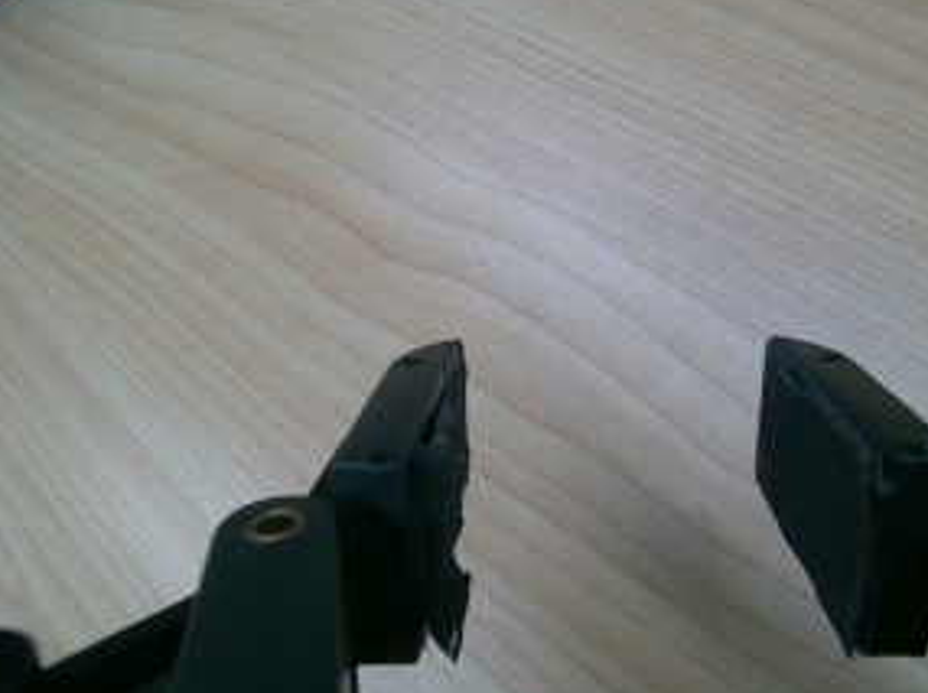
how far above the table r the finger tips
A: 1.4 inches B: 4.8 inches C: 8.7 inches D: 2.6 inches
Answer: A
